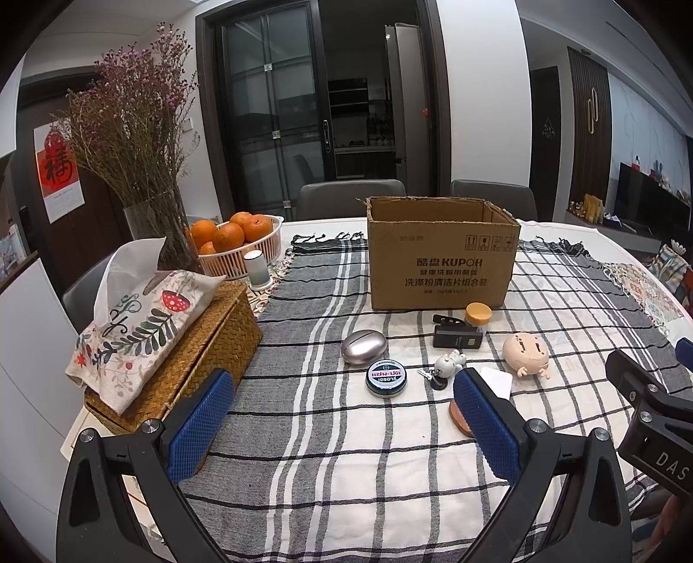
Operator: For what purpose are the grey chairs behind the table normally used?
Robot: They are normally used for sitting on.
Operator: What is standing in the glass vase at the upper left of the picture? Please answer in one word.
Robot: Flowers
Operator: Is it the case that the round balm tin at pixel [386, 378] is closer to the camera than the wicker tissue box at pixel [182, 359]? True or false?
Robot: false
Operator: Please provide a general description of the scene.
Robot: The photograph shows an indoor room with a table covered by a checked, fringed cloth, on which various small items and a cardboard carton have been placed. A basket of orange fruit, a tall arrangement of dried flowers and a woven container stand towards the left. Black gripper jaws with blue pads are visible in the foreground, and chairs and a glass sliding door can be seen in the background.
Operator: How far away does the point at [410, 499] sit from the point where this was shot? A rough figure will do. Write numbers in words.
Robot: seven inches
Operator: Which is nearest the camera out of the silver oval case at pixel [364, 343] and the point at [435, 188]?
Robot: the silver oval case at pixel [364, 343]
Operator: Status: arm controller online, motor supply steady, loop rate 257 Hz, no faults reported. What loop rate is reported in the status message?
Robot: 257 Hz
